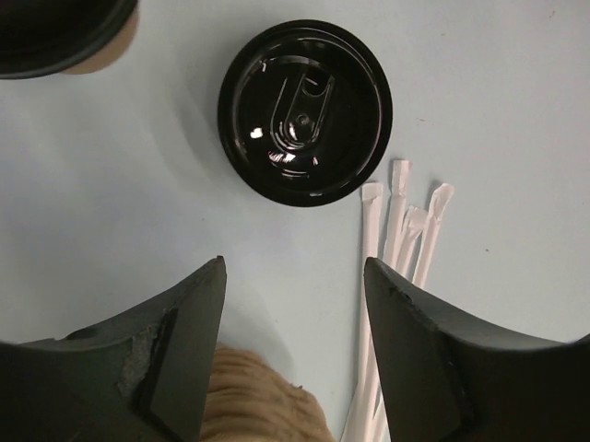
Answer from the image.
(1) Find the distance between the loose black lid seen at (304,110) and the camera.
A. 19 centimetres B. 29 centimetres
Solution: A
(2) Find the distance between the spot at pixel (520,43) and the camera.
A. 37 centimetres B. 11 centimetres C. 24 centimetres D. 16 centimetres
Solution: C
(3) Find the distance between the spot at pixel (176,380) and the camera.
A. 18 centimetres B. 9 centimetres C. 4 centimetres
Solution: B
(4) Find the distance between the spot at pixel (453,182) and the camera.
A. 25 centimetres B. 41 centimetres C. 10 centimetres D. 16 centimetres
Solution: A
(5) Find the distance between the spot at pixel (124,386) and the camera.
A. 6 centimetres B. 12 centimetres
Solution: A
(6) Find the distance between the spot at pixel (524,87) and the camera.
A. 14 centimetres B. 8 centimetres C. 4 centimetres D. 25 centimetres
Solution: D
